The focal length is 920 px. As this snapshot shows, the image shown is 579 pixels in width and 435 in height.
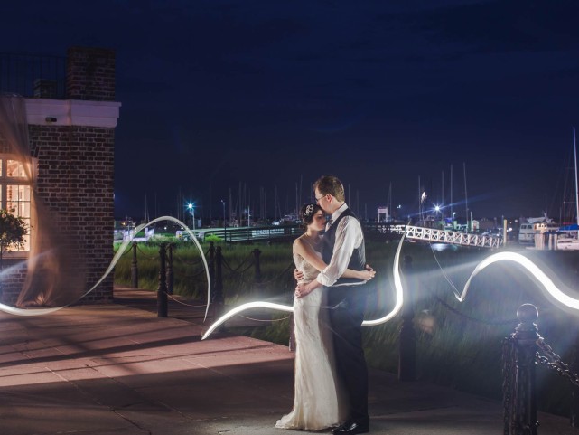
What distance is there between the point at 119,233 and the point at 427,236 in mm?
24312

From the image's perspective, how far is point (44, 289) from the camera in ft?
61.1

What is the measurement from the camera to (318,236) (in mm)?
7543

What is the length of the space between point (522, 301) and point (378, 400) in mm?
6205

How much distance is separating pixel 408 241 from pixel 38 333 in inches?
2063

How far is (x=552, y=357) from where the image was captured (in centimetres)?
660

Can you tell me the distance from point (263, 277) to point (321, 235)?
17173 mm

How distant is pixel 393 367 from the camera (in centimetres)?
1100

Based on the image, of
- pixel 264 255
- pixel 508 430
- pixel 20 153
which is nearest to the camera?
pixel 508 430

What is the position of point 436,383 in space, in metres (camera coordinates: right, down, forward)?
(1.60, 1.80, 9.98)

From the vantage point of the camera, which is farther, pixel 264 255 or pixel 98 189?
pixel 264 255

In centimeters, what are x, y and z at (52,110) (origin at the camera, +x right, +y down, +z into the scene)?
(-485, -218, 1885)

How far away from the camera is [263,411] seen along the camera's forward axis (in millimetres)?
8383

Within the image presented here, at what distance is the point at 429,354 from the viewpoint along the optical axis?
436 inches

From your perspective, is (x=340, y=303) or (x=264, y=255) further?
(x=264, y=255)

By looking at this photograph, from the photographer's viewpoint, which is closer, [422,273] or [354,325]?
[354,325]

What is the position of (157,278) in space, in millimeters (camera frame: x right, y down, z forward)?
(-3643, 1672, 25434)

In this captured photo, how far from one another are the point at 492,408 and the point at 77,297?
473 inches

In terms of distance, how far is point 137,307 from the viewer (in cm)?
1836

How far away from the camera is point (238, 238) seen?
230 feet

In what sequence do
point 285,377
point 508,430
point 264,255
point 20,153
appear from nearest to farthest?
point 508,430 < point 285,377 < point 20,153 < point 264,255

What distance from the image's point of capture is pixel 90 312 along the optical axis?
17481mm

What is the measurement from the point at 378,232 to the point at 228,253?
32206mm
